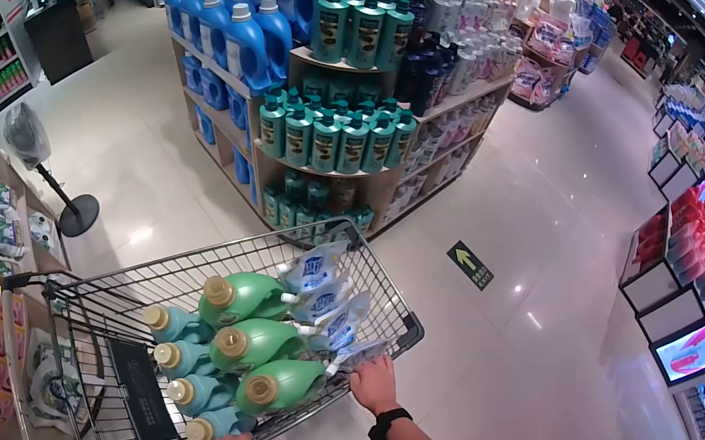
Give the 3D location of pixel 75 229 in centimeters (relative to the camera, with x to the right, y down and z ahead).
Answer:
(-157.6, 1.5, 144.8)

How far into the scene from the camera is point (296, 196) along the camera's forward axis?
142.8 centimetres

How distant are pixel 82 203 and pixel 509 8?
2583 millimetres

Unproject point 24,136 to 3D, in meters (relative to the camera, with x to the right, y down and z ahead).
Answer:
(-1.385, -0.419, 0.895)

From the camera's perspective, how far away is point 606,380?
1.504m

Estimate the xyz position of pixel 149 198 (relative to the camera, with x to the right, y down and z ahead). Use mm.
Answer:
(-1168, -146, 1704)

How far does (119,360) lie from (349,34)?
1.078 metres

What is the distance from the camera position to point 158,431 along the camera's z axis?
22.02 inches

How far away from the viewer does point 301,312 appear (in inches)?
31.61

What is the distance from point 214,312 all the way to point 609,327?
2.428 meters

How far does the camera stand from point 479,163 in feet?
7.316

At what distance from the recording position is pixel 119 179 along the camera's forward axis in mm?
1809

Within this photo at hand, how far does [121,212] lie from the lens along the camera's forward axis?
164.9cm

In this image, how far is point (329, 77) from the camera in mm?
1039

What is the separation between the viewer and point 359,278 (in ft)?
2.995
